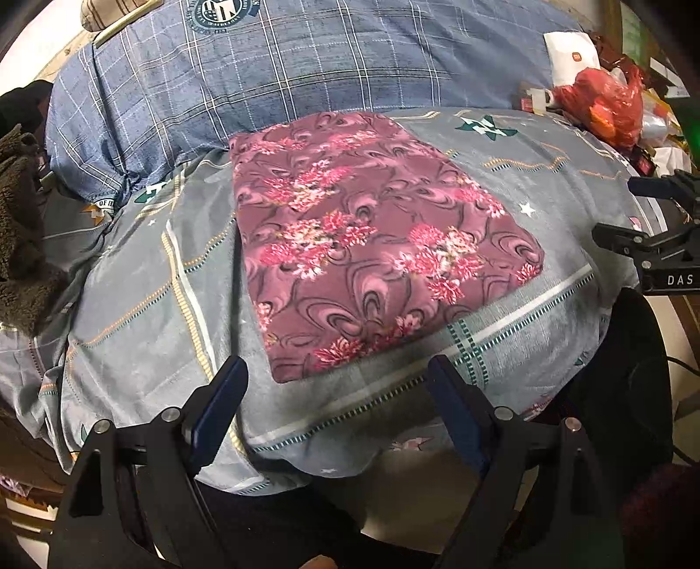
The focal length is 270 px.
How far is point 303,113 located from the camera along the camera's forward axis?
42.1 cm

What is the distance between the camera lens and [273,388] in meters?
0.148

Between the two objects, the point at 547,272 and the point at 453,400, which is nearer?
the point at 453,400

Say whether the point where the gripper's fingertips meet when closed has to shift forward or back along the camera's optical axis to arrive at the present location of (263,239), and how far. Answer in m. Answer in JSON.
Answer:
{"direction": "forward", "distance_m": 0.054}

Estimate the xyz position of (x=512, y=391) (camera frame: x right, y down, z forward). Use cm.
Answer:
(11.2, 6.8, 14.2)

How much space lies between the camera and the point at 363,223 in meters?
0.179

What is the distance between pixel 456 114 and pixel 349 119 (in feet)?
0.712

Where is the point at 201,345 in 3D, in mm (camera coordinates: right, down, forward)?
(-106, 43, 179)

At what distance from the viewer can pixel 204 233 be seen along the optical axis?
24.7 centimetres

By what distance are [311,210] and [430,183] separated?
0.097m

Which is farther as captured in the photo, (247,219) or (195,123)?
(195,123)

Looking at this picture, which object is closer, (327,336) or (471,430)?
(471,430)

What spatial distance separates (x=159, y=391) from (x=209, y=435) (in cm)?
14.4

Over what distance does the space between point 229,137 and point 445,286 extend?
1.564 feet

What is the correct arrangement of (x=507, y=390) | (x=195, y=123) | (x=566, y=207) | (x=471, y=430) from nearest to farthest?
(x=471, y=430)
(x=507, y=390)
(x=566, y=207)
(x=195, y=123)

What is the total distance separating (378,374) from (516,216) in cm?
17.3

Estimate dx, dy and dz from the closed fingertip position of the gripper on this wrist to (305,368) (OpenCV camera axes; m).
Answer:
(-0.020, 0.008, 0.009)

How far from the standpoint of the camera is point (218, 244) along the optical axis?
232 mm

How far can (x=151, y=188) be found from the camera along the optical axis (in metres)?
0.385

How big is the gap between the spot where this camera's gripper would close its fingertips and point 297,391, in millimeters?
37

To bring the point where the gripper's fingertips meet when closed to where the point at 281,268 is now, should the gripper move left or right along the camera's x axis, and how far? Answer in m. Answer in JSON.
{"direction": "left", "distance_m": 0.039}

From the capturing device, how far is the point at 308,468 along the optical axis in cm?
13.4

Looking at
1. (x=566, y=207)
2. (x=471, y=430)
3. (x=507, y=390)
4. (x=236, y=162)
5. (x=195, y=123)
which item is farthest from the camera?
(x=195, y=123)

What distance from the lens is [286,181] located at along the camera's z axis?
223mm

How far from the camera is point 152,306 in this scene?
20.6 cm

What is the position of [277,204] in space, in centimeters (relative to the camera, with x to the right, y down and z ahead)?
(-5.3, -6.8, 20.5)

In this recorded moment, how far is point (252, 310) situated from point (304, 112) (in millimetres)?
414
